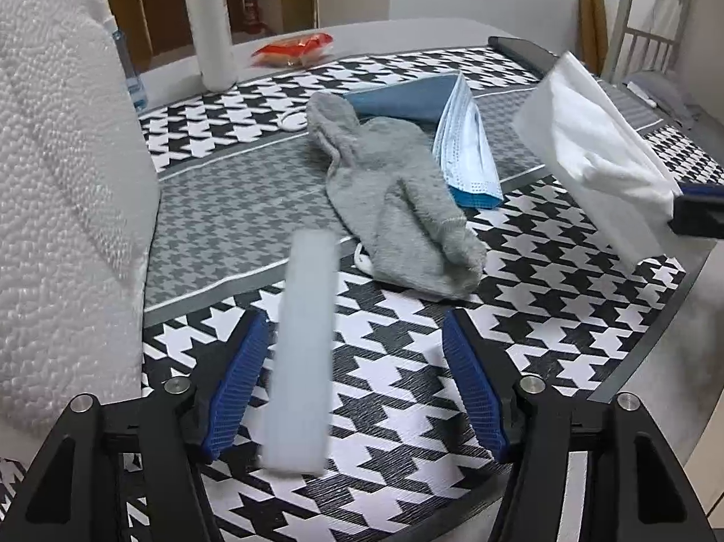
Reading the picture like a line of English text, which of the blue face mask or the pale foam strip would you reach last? the blue face mask
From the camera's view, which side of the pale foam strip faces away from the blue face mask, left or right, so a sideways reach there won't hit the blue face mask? left
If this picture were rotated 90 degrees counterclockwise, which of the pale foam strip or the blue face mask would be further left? the blue face mask
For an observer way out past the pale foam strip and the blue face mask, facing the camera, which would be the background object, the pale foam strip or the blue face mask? the pale foam strip
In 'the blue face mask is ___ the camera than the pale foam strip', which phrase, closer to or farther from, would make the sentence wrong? closer to
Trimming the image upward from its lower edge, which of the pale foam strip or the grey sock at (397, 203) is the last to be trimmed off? the grey sock
